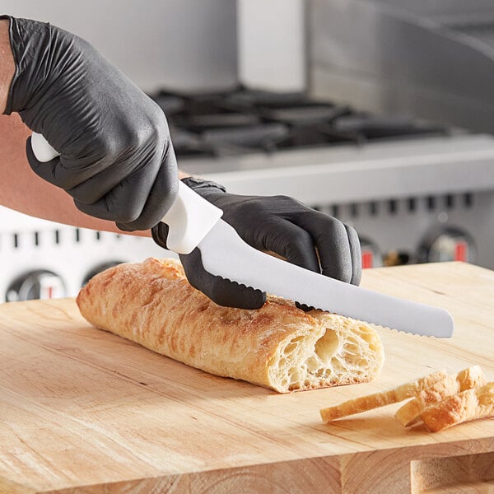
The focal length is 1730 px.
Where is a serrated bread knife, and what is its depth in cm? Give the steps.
Location: (278, 272)
Edges: (34, 153), (449, 334)
Size in pixels = √((449 - 34)² + (334 - 153)²) = 453 px
Real size ≈ 33.0 cm
Depth = focal length · real size / size in pixels = 1730 · 33.0 / 453 = 126.0 cm
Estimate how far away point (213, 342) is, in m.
1.34
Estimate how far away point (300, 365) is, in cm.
130.2
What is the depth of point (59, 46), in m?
1.16
